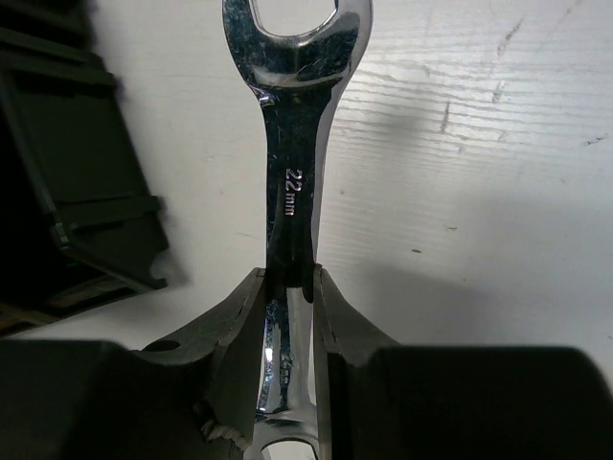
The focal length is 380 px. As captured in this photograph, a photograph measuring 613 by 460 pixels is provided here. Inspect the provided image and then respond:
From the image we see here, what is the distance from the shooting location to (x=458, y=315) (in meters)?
0.198

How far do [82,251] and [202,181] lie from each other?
84mm

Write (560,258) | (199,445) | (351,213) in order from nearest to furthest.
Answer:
1. (199,445)
2. (560,258)
3. (351,213)

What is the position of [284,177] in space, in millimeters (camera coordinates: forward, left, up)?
(128, 7, 20)

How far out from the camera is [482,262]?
189mm

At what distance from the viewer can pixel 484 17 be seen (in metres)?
0.171

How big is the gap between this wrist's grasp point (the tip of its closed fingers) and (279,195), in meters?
0.036

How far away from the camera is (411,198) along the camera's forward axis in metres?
0.198

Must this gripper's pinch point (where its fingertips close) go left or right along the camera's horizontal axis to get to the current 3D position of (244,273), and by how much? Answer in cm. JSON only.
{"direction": "left", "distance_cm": 3.5}

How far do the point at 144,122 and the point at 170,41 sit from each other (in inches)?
2.23

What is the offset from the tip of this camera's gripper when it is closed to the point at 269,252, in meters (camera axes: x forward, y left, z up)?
(-0.009, 0.008, 0.010)

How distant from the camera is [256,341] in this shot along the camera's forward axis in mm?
121

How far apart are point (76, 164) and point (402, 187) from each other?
0.612ft

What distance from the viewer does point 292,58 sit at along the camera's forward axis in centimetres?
11.0

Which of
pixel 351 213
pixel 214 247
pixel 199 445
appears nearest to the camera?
pixel 199 445

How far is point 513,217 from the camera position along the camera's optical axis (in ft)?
0.591

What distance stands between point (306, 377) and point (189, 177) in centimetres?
15.7

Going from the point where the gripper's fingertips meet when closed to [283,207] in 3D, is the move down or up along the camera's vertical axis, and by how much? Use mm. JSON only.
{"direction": "up", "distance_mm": 27}

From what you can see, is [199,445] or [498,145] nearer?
[199,445]

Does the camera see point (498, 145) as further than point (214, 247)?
No

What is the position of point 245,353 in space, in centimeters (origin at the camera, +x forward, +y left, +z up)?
(10.0, 1.6, -3.1)

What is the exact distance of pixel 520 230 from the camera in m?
0.180

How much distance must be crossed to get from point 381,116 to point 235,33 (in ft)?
0.350

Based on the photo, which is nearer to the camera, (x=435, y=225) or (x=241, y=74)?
(x=241, y=74)

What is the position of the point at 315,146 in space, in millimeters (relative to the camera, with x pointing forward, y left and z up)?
(123, -3, 29)

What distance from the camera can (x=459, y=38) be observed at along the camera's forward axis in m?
0.176

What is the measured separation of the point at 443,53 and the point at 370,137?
0.173 ft
